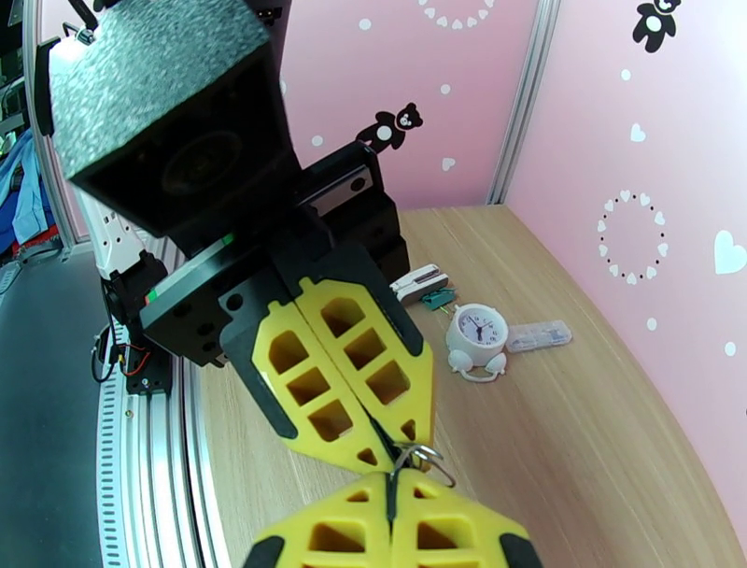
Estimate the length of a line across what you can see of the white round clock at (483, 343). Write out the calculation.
Real size ≈ 8.3 cm
Opposite edges: (447, 340), (504, 345)
Size in pixels = sqrt((504 - 447)^2 + (345 - 340)^2) = 57 px
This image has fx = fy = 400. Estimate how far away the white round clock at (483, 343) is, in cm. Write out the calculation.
Depth = focal length * real size / size in pixels = 400 * 8.3 / 57 = 58.2 cm
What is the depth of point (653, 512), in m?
0.386
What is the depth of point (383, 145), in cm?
78.7
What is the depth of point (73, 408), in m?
0.382
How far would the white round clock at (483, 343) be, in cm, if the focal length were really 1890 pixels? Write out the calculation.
Depth = focal length * real size / size in pixels = 1890 * 8.3 / 57 = 275.2 cm
